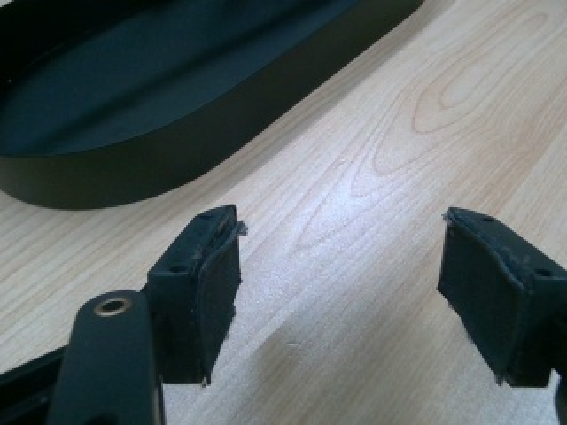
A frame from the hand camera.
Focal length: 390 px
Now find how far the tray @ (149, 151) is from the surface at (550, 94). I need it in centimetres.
They're about 17.6 cm apart.
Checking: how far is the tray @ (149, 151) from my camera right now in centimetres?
That's 14.4 cm.
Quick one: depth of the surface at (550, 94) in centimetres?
I'd estimate 16.8 cm.
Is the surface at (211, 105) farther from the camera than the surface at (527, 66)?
no
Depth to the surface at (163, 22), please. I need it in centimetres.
It's 24.2 cm away.
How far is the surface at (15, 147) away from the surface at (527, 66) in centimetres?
My estimate is 24.9 cm.
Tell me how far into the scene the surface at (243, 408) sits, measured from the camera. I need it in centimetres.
Estimated at 10.9 cm.
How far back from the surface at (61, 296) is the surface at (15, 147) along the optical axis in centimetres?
About 4.8 cm further away.
